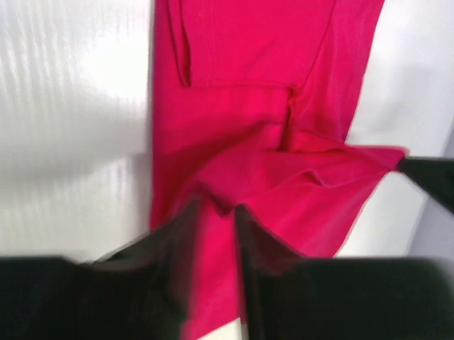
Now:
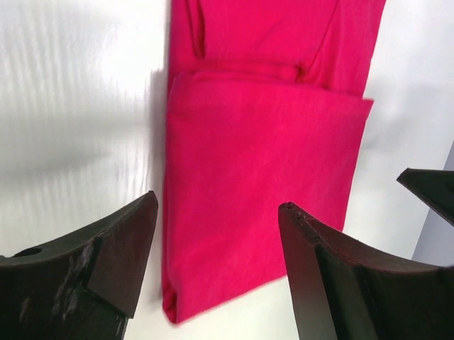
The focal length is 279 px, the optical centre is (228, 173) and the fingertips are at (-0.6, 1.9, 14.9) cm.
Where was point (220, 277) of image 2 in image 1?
[211, 304]
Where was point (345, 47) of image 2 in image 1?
[338, 65]
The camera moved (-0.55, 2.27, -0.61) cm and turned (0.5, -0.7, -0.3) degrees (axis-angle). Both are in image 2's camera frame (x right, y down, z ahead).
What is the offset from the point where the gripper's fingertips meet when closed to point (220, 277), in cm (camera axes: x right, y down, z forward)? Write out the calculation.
Same point in image 1: (211, 304)
Lens distortion: small
Without the rotation = (211, 304) rotated by (-0.5, 0.7, 0.3) degrees = (214, 307)
Disparity in y = 307 − 277 = 30 px
Pixels from centre = 307 − 173 = 134 px
Depth = (focal length × move down − pixels from centre × move ahead) / disparity = (279 × 2.27 − 134 × (-0.61)) / 30 = (633.33 − (-81.74)) / 30 = 715.07 / 30 = 23.8 cm
Right of the camera = (x − centre x) × depth / focal length = (220 − 228) × 23.8 / 279 = -0.7 cm
Down from the camera = (y − centre y) × depth / focal length = (277 − 173) × 23.8 / 279 = 8.9 cm
Offset = (right, down, depth) − fingertips = (-0.7, 8.9, 23.8) − (-0.6, 1.9, 14.9) = (-0.1, 7.0, 8.9) cm
Between the fingers? no
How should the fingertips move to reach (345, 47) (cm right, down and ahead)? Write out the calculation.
Same point in image 1: (338, 65)
Lens distortion: small
Without the rotation = (338, 65) rotated by (-0.5, 0.7, 0.3) degrees = (342, 68)
Disparity in y = 68 − 47 = 21 px
Pixels from centre = 68 − 173 = -105 px
Depth = (focal length × move down − pixels from centre × move ahead) / disparity = (279 × 2.27 − (-105) × (-0.61)) / 21 = (633.33 − 64.05) / 21 = 569.28 / 21 = 27.1 cm
Right of the camera ≈ 11.4 cm
Down from the camera ≈ -12.4 cm
Offset = (right, down, depth) − fingertips = (11.4, -12.4, 27.1) − (-0.6, 1.9, 14.9) = (12.0, -14.3, 12.2) cm
Between the fingers? no
